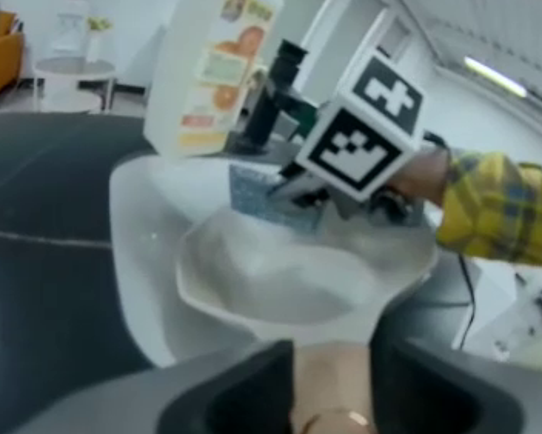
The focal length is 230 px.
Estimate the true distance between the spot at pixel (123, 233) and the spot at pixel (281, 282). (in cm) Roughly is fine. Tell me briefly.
Around 20 cm, point to point.
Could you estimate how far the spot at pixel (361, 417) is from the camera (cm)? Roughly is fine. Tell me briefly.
Estimated at 7 cm.
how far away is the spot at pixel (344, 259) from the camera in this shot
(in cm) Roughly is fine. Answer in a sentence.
I'd estimate 34 cm.
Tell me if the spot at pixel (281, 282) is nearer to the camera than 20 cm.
no
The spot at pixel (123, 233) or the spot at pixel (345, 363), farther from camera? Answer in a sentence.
That would be the spot at pixel (123, 233).
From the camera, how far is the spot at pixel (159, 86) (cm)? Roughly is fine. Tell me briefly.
Estimated at 25 cm.
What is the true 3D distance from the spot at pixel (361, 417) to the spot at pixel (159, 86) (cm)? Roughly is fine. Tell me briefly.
Best guess: 34 cm.
